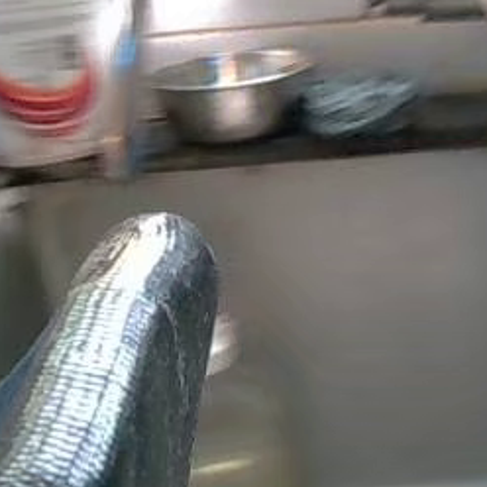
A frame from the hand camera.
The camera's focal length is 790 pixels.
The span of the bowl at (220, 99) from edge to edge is 2.8 in.
